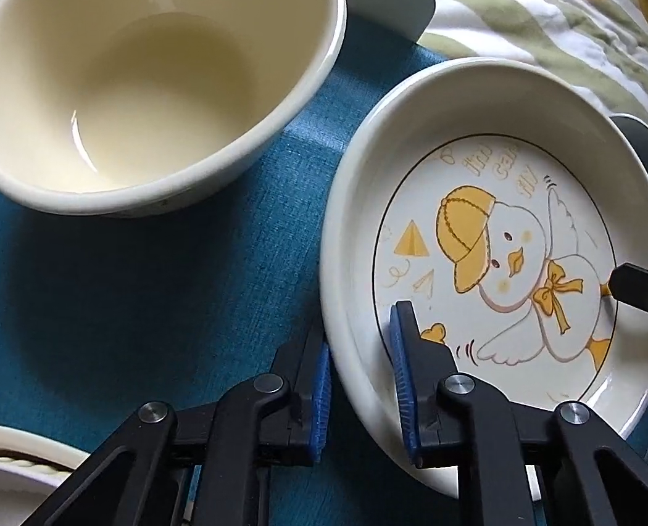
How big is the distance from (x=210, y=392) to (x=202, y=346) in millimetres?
15

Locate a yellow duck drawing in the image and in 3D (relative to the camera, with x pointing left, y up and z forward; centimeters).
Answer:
(494, 234), at (-6.6, 1.0, 13.7)

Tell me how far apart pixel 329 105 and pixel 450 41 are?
316 mm

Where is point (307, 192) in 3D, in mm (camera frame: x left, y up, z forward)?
(6, 24, 131)

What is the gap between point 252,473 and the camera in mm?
59

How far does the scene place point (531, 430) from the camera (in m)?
0.066

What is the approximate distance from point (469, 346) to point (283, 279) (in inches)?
2.77

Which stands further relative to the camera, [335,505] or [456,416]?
[335,505]

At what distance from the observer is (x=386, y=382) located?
0.111 m

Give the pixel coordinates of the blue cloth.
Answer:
[149, 320]

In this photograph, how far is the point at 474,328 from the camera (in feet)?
0.426

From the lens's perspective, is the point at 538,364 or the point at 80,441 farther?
the point at 538,364

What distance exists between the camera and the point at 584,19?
424 millimetres

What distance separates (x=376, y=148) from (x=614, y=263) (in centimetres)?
13.5

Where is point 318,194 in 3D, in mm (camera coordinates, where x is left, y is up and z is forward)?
(2, 24, 131)

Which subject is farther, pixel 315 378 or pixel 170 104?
pixel 170 104

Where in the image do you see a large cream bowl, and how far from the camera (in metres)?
(149, 61), 0.115 metres

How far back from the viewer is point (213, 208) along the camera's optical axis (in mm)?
125

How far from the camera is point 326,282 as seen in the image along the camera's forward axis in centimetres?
9.9

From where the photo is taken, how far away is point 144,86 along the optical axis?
0.116 meters
